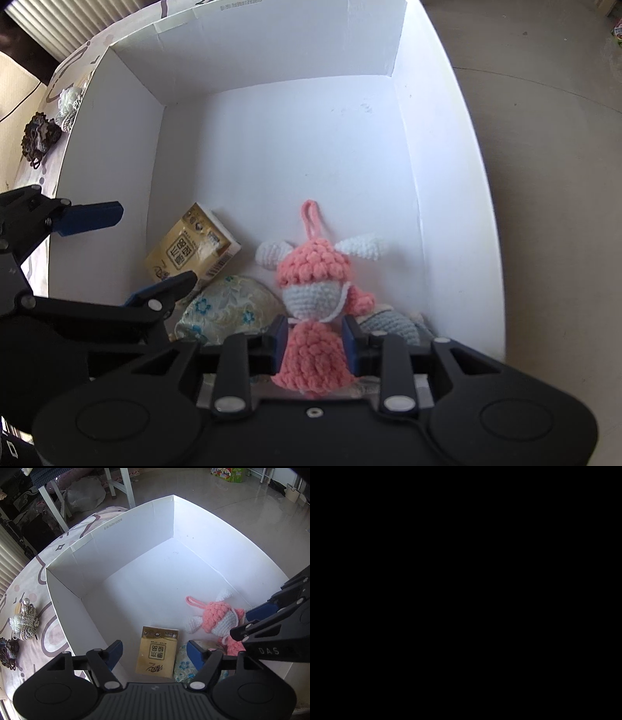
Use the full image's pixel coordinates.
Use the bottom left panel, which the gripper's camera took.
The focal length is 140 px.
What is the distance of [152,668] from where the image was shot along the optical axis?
19.7 cm

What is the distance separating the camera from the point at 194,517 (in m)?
0.22

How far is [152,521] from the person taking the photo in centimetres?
24.6

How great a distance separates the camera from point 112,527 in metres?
0.20

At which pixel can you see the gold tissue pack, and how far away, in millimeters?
(157, 654), 204 millimeters

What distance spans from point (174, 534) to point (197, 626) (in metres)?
0.22

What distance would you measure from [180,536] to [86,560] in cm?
20.9

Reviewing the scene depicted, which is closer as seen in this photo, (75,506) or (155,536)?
(155,536)

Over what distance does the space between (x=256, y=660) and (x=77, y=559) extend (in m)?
0.26

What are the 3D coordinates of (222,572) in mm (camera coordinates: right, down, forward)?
(139, -76, 267)

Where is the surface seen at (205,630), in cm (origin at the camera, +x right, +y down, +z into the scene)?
(8.1, 3.3, 21.7)

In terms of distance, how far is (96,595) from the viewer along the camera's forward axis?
27.6 centimetres

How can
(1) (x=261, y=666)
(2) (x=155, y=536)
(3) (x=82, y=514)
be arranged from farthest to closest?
(3) (x=82, y=514), (2) (x=155, y=536), (1) (x=261, y=666)

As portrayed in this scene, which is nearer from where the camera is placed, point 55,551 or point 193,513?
point 193,513

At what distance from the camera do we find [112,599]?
0.27 m

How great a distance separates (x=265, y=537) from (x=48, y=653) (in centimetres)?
100.8

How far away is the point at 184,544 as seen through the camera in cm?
30.6

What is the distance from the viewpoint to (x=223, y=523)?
0.590ft
